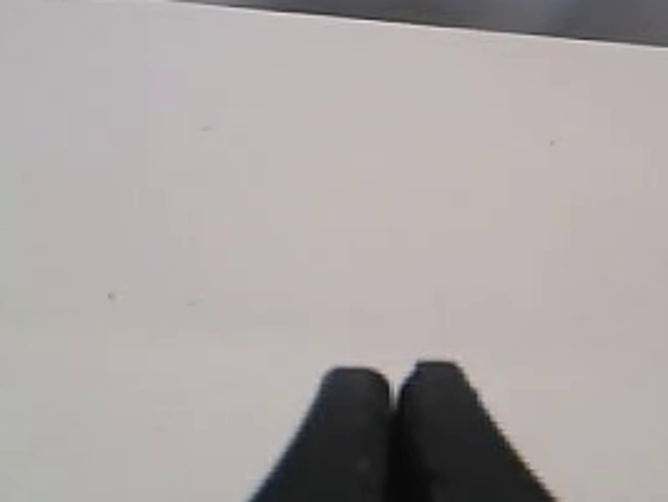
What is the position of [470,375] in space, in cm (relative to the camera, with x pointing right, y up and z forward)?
(4.8, -4.3, 43.1)

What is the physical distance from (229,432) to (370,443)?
1.011ft

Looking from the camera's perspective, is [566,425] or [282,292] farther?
[282,292]

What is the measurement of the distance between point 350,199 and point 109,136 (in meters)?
0.118

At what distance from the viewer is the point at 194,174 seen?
21.15 inches

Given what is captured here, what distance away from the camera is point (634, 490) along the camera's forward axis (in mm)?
388

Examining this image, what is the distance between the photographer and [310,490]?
0.301 ft

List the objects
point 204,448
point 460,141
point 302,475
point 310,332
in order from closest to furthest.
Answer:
point 302,475 → point 204,448 → point 310,332 → point 460,141

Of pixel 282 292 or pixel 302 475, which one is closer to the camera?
pixel 302 475

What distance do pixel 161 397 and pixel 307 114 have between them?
8.37 inches

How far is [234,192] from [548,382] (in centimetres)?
16.7

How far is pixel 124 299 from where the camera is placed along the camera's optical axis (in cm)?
46.0

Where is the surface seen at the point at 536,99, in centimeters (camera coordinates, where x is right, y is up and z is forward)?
(10.2, 7.6, 61.4)

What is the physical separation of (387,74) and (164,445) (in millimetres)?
290

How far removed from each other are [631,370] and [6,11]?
406mm

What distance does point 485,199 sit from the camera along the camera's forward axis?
0.531 m

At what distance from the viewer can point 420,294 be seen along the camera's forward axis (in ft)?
1.539

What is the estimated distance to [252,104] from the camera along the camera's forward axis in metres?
0.596

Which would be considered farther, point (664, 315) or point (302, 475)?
point (664, 315)

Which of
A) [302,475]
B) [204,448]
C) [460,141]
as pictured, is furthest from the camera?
[460,141]

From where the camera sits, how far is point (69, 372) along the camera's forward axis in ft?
1.391

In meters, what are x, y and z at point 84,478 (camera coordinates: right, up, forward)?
(-0.075, -0.068, 0.384)

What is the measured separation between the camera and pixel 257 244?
0.493m
